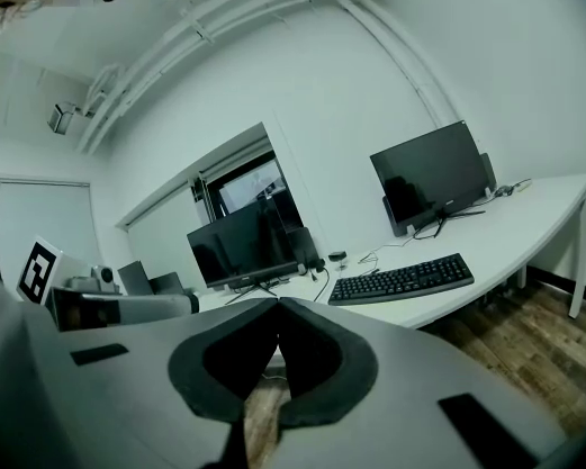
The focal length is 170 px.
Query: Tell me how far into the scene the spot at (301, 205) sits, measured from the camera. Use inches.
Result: 41.2
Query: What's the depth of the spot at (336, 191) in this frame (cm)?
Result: 101.2
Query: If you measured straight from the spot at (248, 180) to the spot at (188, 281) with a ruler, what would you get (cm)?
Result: 115.7
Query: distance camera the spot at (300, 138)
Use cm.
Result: 100.5
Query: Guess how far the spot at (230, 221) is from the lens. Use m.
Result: 0.876
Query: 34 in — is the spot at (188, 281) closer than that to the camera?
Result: No.
